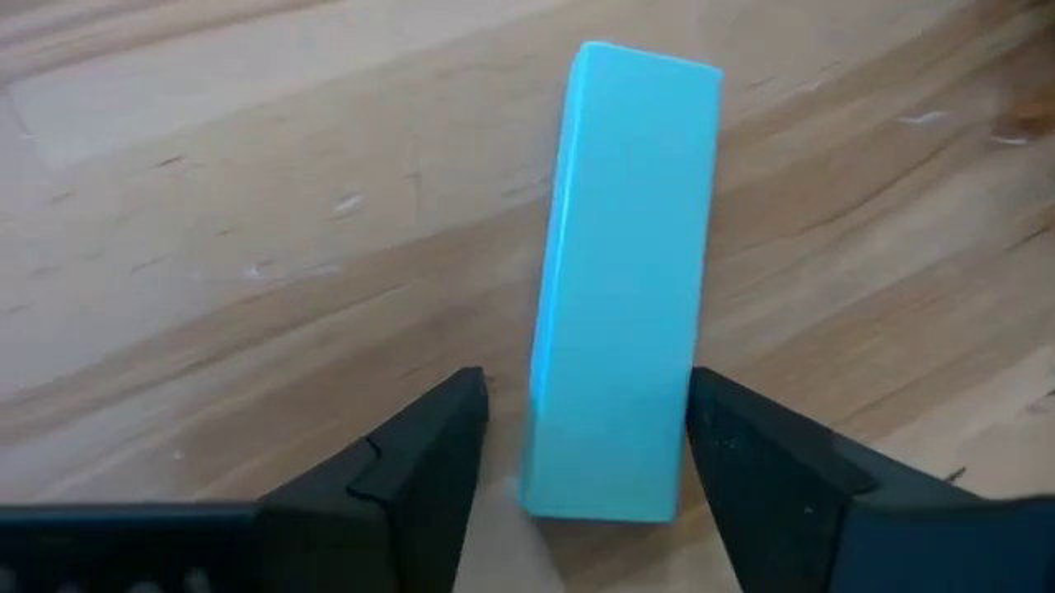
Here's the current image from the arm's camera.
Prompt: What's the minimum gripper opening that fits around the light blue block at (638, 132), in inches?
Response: Around 1.1 inches.

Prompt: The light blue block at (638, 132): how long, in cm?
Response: Around 8.7 centimeters.

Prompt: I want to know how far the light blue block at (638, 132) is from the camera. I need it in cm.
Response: Around 10.1 centimeters.

